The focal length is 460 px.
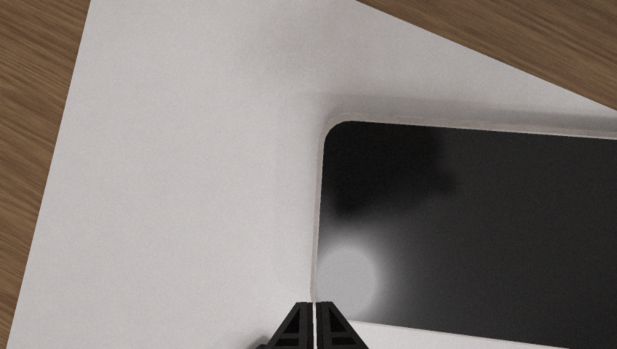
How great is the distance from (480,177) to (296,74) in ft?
0.22

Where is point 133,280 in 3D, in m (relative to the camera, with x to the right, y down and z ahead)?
(-0.069, 0.042, 0.180)

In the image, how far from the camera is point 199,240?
6.74 inches

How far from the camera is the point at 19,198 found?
0.18 m

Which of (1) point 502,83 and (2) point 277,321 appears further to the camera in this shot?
(2) point 277,321

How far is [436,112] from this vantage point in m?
0.15

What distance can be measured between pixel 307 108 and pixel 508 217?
7.3cm

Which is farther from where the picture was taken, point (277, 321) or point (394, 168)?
point (277, 321)

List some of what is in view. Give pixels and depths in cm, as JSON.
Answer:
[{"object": "phone", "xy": [468, 228], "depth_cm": 14.6}]

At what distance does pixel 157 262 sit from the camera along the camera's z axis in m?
0.18

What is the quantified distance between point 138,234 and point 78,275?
0.110 feet

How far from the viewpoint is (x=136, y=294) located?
182 mm

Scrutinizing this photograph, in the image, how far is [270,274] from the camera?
17.0 centimetres

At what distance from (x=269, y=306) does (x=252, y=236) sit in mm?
29

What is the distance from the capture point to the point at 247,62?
152 mm

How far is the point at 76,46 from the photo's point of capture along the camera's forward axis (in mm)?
161

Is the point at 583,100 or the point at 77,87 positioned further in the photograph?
the point at 77,87

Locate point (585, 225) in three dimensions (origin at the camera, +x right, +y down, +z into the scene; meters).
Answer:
(0.085, 0.016, 0.140)
